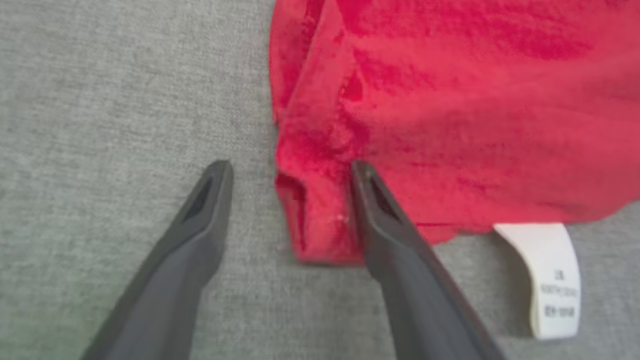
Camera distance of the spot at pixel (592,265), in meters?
Approximately 0.123 meters

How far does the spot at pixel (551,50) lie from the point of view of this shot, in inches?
Approximately 5.0 inches

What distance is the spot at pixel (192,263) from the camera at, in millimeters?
Approximately 75 millimeters

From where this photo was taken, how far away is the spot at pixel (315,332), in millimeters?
Approximately 93 millimeters

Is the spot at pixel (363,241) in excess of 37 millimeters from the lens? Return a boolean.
True

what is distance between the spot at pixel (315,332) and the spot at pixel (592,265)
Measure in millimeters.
Approximately 96 millimeters

